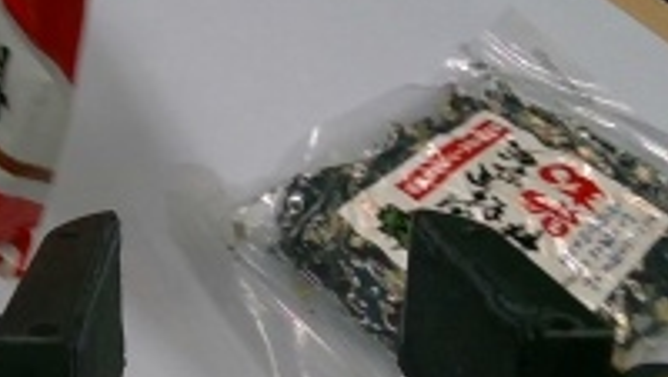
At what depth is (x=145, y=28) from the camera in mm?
410

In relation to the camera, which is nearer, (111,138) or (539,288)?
(539,288)

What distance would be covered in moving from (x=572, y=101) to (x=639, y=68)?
8.1 cm

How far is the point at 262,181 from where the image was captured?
1.118 ft

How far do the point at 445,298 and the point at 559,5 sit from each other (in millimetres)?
454

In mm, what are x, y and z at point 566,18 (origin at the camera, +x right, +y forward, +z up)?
(142, 493, 106)

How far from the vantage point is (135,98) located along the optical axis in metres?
0.365

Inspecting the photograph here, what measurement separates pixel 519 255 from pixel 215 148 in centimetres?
27.4

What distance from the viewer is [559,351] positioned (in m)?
0.074

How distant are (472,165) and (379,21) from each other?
0.145 m

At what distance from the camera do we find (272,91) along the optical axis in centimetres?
39.0

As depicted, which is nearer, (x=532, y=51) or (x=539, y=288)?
(x=539, y=288)

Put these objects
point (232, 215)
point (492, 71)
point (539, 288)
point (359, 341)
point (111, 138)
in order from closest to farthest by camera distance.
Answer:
point (539, 288) < point (359, 341) < point (232, 215) < point (111, 138) < point (492, 71)

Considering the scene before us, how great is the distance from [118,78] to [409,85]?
15.5 cm

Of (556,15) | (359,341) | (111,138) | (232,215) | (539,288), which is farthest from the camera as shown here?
(556,15)

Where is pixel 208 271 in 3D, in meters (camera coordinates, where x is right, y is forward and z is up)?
(-0.052, 0.299, -0.035)

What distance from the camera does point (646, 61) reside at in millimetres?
471

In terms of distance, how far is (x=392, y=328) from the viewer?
0.928 feet

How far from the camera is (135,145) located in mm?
342

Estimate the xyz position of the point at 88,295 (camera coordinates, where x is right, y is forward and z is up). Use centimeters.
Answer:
(-2.7, 7.5, -1.2)

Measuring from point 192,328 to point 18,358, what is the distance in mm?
217

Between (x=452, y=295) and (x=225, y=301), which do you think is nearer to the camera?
(x=452, y=295)

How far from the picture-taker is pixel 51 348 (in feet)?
0.215
